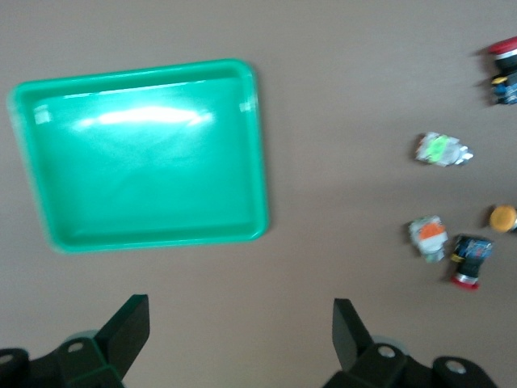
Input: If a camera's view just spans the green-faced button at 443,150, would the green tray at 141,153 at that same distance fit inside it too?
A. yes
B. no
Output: B. no
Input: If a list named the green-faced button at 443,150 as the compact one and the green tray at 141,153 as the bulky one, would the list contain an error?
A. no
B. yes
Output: A. no
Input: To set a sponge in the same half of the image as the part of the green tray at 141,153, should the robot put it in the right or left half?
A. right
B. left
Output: B. left
